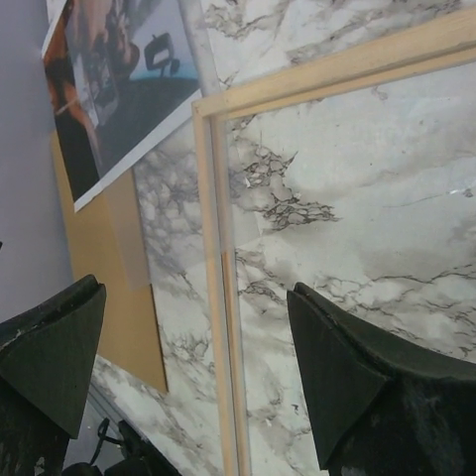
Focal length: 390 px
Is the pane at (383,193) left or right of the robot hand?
right
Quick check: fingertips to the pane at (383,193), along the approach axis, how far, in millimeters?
93
